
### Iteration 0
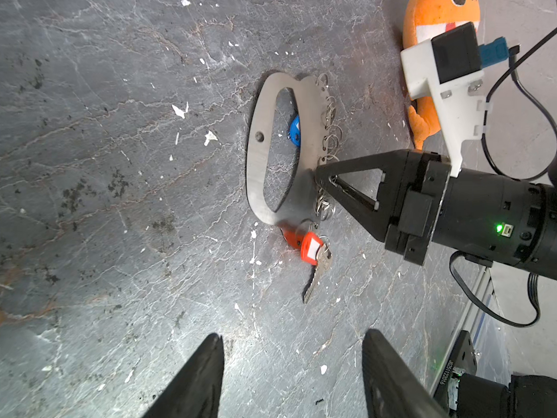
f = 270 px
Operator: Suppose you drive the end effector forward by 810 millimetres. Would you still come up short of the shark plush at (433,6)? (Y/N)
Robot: N
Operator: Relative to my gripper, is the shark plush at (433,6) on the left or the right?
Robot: right

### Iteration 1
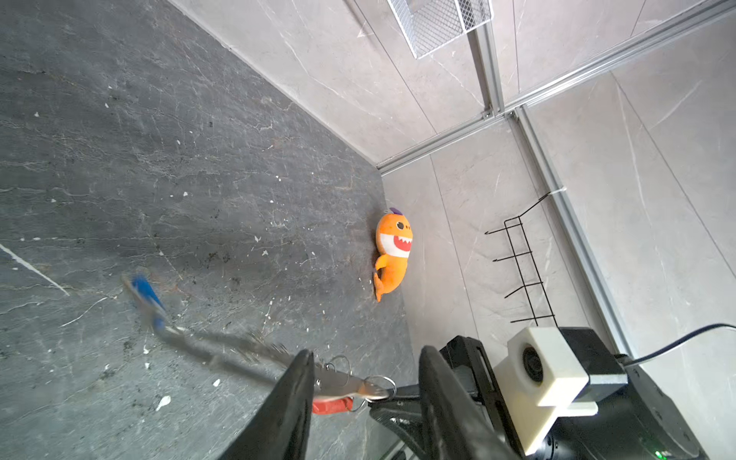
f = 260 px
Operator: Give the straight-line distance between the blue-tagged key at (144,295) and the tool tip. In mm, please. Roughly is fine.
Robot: 290 millimetres

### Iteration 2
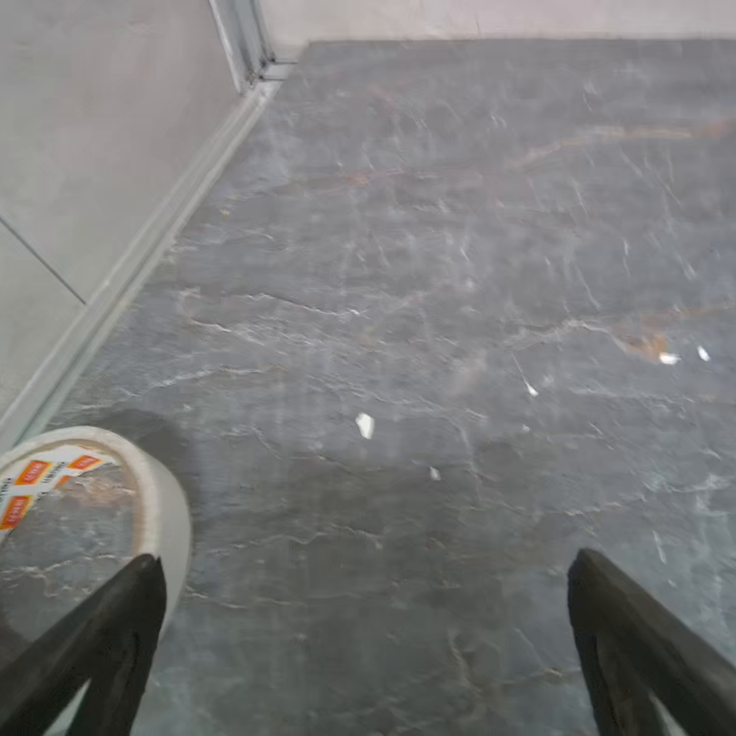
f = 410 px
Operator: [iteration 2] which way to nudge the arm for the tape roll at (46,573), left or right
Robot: left
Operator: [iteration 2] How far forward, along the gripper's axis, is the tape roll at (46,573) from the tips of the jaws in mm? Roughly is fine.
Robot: 44 millimetres
